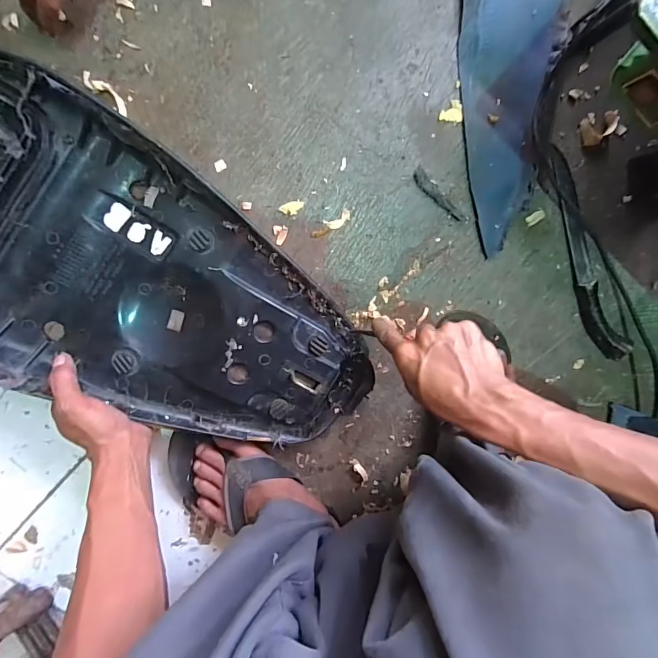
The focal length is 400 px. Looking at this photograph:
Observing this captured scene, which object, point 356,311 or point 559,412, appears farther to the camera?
point 356,311

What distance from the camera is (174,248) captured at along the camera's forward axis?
454mm

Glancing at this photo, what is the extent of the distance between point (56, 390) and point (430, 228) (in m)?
0.45

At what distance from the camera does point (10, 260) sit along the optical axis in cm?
43.8

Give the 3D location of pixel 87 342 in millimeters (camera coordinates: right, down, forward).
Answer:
(-271, 12, 470)

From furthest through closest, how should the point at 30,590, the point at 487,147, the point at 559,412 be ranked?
the point at 30,590 → the point at 487,147 → the point at 559,412

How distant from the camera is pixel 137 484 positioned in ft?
1.40

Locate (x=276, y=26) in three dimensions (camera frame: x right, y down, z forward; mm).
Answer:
(-60, -354, 437)

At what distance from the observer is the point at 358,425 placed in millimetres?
556

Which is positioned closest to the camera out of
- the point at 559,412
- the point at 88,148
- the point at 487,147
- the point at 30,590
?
the point at 559,412

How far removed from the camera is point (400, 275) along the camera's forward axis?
0.51m

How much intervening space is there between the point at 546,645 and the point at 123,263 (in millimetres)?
471

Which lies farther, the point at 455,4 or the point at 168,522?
the point at 168,522

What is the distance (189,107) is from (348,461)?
0.49 meters

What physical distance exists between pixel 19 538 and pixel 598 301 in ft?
2.68

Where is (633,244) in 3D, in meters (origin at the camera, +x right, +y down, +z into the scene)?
(0.420, -0.117, 0.510)

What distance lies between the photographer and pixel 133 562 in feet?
1.28

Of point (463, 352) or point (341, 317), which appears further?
point (341, 317)

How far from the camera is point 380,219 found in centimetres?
49.4

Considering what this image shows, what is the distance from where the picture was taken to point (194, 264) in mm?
452

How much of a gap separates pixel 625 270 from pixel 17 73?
2.421 ft

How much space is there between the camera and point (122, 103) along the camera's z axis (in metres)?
0.45

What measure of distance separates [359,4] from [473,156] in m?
0.23
